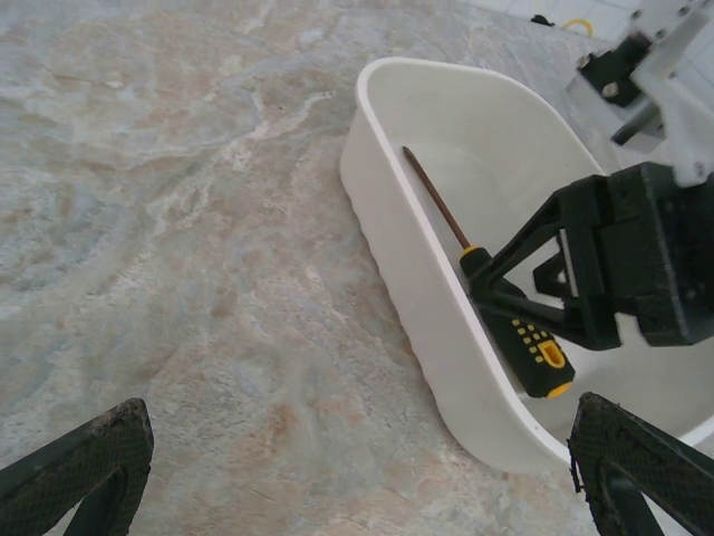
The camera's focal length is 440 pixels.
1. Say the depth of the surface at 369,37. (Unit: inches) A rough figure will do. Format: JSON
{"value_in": 16}
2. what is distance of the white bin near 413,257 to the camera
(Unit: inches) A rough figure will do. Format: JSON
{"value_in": 8}
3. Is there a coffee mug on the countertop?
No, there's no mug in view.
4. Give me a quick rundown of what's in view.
A white bin sits on a mottled grey and brown stone-look surface, with a black and yellow screwdriver inside it. A black robot gripper reaches into the bin at the screwdriver's handle. Two dark fingers show at the bottom corners of the frame.
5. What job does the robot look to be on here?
It looks like a gripper is picking a screwdriver out of a white bin or placing it in.
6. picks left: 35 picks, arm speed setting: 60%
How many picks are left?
There are 35 picks left.
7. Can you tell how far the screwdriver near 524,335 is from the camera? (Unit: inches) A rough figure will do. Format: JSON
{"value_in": 9}
